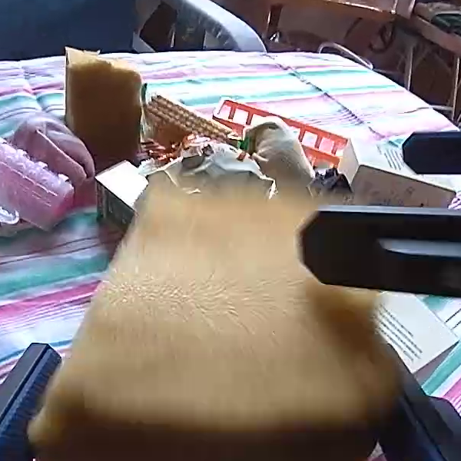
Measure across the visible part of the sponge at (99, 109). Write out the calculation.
True size ≈ 6.2 cm
Opposite edges: (65, 109), (141, 109)
Size in pixels = 141 − 65 = 76 px
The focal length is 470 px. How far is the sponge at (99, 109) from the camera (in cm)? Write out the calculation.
Depth = focal length × true size ÷ size in pixels = 470 × 6.2 ÷ 76 = 38.3 cm
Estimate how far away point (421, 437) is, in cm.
7.5
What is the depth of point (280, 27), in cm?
153.0
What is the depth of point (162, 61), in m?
0.56
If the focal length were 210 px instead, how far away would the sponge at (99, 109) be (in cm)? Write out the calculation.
Depth = focal length × true size ÷ size in pixels = 210 × 6.2 ÷ 76 = 17.1 cm
